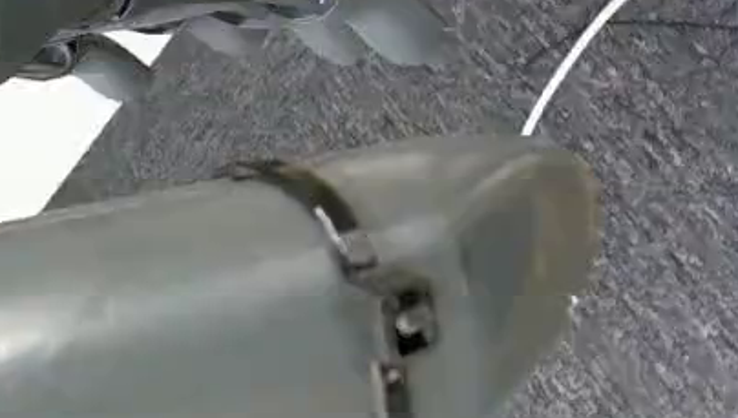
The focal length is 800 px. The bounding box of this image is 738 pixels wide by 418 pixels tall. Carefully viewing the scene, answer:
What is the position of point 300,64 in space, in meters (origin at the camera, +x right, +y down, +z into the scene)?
(-0.081, -0.164, 0.913)

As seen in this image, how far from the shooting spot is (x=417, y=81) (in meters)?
0.81

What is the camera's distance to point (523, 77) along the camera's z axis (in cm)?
74.1

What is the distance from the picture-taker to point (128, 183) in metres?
1.08

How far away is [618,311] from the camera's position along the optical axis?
65.8 centimetres

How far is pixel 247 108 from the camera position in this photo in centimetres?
95.6

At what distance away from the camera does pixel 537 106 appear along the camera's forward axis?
706 mm

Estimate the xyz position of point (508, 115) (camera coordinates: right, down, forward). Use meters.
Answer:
(0.121, -0.082, 0.744)

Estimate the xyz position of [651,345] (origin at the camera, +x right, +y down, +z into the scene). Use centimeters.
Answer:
(21.0, 10.5, 64.0)

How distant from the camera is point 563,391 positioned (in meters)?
0.67

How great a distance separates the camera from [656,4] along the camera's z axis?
68.1 cm

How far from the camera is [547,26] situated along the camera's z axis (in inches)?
28.92
